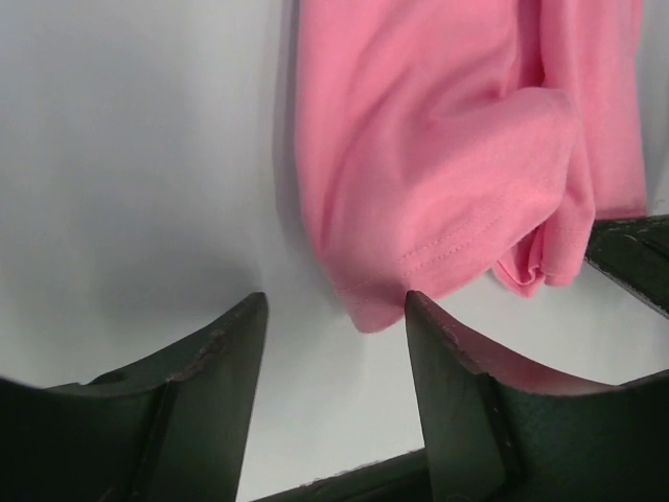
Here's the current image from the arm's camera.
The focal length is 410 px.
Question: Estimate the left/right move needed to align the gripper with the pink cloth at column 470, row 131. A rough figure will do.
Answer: Right by 5cm.

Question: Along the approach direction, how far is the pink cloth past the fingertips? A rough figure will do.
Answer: 5cm.

